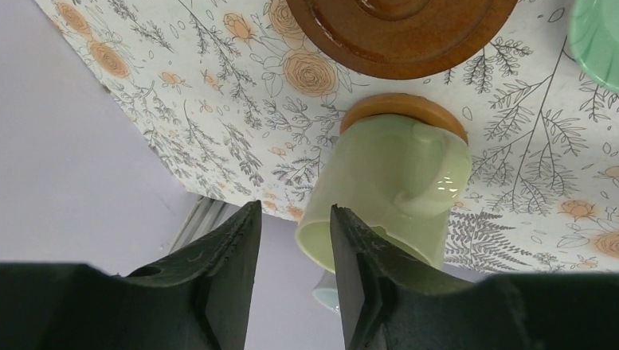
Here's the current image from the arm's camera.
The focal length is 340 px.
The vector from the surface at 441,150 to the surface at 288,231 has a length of thirty-four centimetres.
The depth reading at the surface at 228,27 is twenty-three centimetres.
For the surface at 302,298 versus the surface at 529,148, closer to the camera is the surface at 529,148.
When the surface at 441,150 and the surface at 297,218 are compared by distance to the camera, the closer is the surface at 441,150.
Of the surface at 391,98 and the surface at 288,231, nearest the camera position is the surface at 391,98.
